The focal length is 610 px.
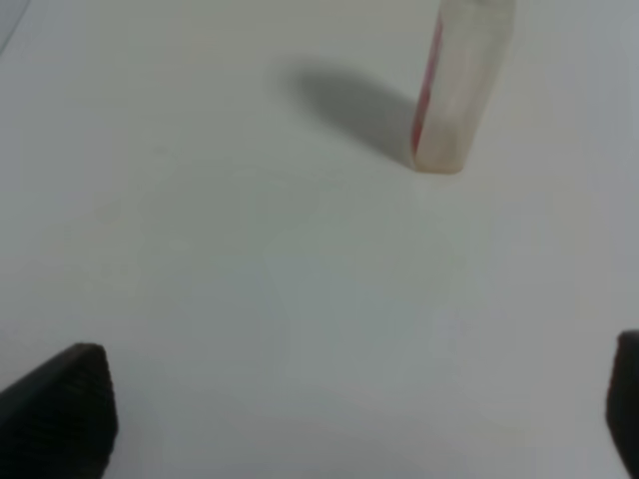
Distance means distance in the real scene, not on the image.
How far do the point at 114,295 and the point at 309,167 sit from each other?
161 mm

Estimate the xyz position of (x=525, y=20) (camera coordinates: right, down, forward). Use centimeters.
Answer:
(19.2, -20.0, 56.8)

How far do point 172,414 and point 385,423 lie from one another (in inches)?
4.41

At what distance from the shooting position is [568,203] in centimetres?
42.9

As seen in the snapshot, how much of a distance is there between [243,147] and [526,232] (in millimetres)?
208

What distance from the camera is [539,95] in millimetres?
501

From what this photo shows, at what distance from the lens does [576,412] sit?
33.3cm

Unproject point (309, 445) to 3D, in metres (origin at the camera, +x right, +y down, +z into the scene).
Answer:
(-0.005, 0.107, 0.313)

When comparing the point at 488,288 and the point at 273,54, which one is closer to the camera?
the point at 488,288

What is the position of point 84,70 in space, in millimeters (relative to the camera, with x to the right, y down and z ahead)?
(-187, -132, 490)

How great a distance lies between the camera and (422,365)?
0.345 m

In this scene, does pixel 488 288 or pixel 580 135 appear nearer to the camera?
pixel 488 288

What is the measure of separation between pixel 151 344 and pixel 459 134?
238 millimetres

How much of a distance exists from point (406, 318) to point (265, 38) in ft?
0.955

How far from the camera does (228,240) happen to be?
0.393 m

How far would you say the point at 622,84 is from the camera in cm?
51.3

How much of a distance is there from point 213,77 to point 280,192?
134mm

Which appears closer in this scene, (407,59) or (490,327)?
(490,327)

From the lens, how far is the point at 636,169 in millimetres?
453

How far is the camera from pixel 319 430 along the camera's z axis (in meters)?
0.318

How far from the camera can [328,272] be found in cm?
38.2

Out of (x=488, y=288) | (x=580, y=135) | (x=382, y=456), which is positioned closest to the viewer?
(x=382, y=456)

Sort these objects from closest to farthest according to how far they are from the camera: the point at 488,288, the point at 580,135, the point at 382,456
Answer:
the point at 382,456, the point at 488,288, the point at 580,135
